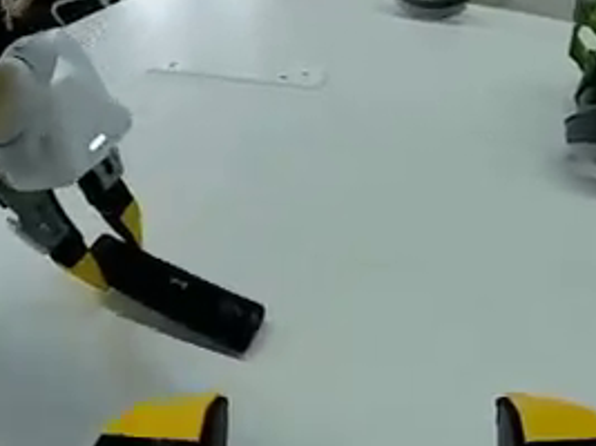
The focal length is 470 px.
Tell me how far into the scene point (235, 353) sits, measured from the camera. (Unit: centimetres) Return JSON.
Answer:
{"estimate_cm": 31.1}
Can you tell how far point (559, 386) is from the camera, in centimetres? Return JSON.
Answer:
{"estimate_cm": 26.6}
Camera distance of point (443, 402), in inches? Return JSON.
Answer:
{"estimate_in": 10.7}
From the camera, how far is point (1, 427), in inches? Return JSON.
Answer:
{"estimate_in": 10.1}
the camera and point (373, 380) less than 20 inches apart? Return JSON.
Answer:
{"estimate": true}
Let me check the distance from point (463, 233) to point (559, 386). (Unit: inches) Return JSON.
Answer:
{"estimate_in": 6.4}
